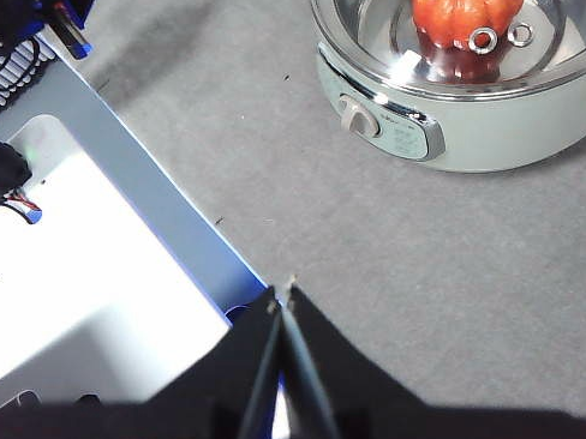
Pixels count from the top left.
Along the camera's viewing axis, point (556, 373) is 15.4in out.
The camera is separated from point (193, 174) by 20.4in.
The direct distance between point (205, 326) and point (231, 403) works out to 15.7in.
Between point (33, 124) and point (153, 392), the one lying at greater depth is point (33, 124).
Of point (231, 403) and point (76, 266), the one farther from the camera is point (76, 266).
